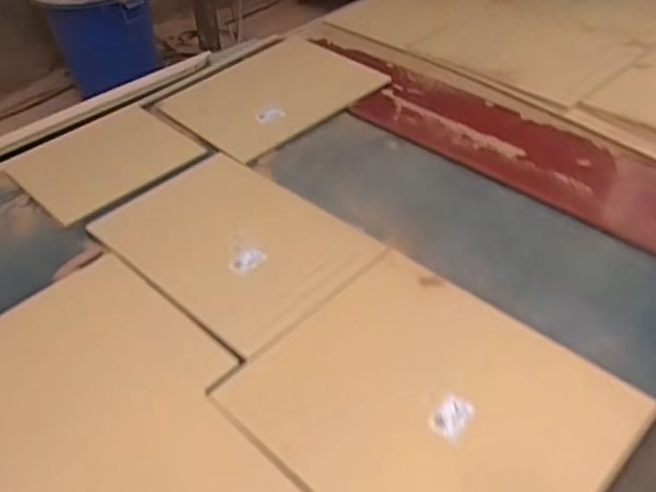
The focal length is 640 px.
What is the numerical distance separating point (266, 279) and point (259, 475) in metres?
0.331

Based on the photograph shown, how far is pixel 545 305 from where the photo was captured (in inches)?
38.47

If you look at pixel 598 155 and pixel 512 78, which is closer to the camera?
pixel 598 155

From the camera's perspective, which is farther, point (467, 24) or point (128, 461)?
point (467, 24)

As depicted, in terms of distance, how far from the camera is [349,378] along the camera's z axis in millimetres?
913

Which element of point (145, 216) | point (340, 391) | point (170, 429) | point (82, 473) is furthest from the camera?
point (145, 216)

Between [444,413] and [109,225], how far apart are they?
2.244 ft

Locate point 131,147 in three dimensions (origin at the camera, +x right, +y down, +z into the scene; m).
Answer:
(-0.417, -0.209, 1.354)

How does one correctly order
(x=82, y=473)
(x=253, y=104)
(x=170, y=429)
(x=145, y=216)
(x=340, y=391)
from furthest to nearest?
(x=253, y=104) > (x=145, y=216) > (x=340, y=391) > (x=170, y=429) > (x=82, y=473)

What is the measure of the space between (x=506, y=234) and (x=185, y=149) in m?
0.684

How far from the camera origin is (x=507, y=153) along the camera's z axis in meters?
1.237

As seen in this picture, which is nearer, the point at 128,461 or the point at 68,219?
the point at 128,461

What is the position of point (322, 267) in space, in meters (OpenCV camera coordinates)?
(-0.009, 0.036, 1.057)

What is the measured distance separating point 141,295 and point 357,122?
1.995 ft

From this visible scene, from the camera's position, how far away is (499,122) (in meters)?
1.354

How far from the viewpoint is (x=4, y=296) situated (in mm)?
1055

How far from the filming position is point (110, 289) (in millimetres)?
1037

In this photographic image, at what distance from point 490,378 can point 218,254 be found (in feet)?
1.608

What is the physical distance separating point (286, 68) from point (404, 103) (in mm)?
323

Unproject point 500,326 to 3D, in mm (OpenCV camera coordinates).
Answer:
(255, 120, 947)

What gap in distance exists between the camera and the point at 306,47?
5.206ft

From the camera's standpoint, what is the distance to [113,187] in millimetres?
1261

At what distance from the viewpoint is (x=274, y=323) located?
3.214 feet
